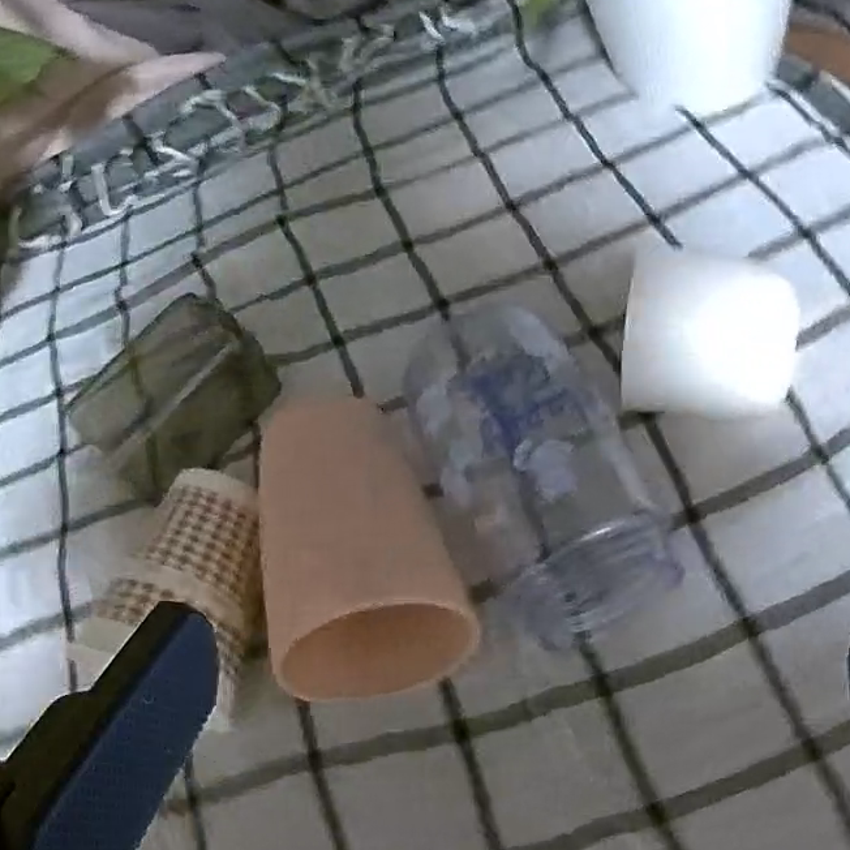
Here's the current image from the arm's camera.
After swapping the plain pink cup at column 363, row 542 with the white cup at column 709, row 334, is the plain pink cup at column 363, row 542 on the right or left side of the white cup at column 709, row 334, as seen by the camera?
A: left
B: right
B
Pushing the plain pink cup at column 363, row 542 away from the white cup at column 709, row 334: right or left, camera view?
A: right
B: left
B
